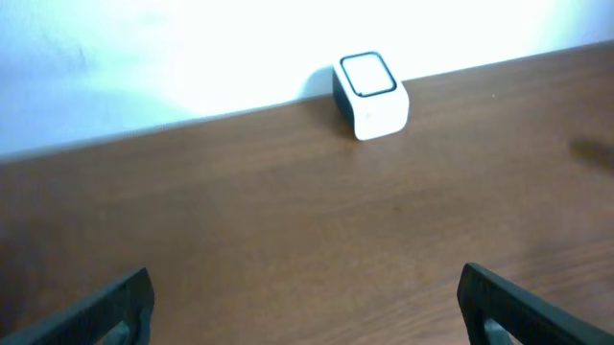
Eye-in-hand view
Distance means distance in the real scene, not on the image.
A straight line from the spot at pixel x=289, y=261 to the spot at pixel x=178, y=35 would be 14 in long.
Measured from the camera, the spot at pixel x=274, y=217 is 16 in away.
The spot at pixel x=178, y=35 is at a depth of 18 in.
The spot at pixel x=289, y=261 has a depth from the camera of 14 in.
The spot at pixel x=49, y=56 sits 17 in from the camera.
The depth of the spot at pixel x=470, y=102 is 22 in.
